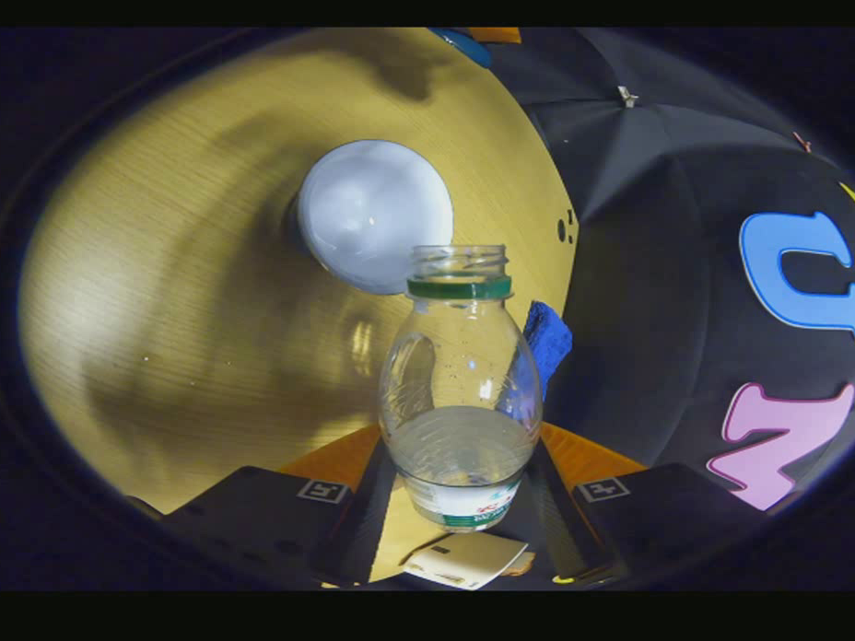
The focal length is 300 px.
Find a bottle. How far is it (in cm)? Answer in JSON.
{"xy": [460, 379], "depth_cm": 9.3}
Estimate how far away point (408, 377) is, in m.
0.10
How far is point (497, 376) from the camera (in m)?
0.10
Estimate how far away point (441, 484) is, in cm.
10.1
